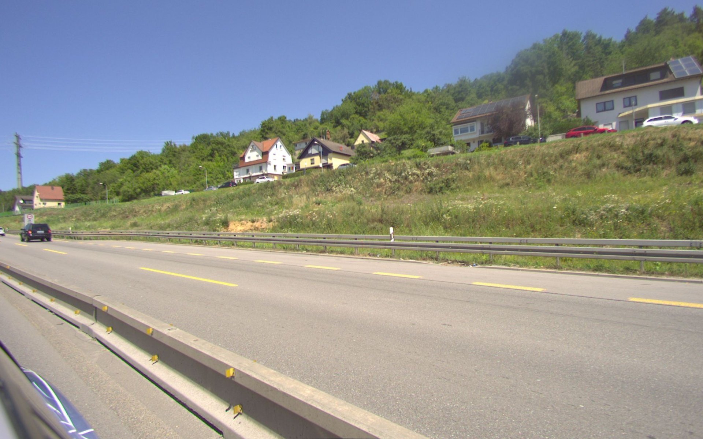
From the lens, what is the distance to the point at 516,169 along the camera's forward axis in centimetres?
3432

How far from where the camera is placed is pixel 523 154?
3582cm

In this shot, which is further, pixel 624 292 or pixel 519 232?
pixel 519 232

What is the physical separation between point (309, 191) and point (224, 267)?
32022 millimetres

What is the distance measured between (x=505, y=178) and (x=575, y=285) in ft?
90.1

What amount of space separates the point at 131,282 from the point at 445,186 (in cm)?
3073

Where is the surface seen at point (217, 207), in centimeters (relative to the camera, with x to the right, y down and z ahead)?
(-1995, -167, 5669)

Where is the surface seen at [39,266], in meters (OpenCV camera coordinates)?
(-11.74, 1.79, 13.98)

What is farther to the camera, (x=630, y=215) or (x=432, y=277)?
(x=630, y=215)

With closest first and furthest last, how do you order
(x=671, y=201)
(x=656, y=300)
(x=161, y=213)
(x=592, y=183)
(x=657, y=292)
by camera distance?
(x=656, y=300)
(x=657, y=292)
(x=671, y=201)
(x=592, y=183)
(x=161, y=213)

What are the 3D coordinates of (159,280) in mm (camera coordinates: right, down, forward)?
(-5117, 1653, 10042)

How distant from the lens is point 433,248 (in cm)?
1344

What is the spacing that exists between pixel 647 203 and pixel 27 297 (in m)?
19.4

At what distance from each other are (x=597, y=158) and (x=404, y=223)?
2140cm

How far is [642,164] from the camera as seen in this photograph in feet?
90.7

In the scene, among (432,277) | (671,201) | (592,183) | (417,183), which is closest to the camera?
(432,277)

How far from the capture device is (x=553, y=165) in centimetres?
3173

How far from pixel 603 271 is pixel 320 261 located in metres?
9.33

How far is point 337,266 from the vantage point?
1275 cm

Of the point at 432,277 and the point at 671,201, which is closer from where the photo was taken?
the point at 432,277

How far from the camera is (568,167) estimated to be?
3126 cm

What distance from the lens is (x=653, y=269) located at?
9942 millimetres

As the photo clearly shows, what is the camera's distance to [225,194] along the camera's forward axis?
64301 millimetres
